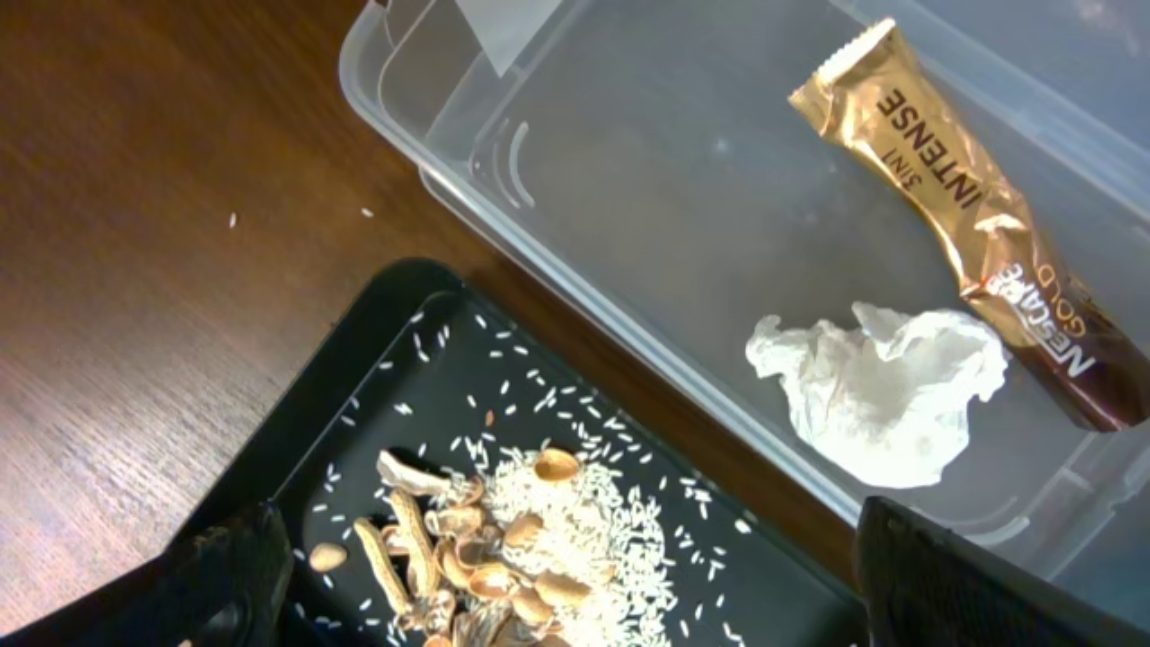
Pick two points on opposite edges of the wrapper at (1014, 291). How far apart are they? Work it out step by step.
Real span ≈ 18.2 cm
Edge pixels: (836, 53), (1119, 431)
Apparent span = √((1119 − 836)² + (431 − 53)²) = 472 px
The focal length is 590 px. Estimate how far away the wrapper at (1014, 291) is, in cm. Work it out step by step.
Distance = focal length × real span ÷ apparent span = 590 × 18.2 ÷ 472 = 22.8 cm
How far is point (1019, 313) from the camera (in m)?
0.23
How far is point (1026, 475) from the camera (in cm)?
24.4
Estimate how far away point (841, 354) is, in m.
0.22
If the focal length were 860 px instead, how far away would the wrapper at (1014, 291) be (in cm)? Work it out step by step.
Distance = focal length × real span ÷ apparent span = 860 × 18.2 ÷ 472 = 33.2 cm
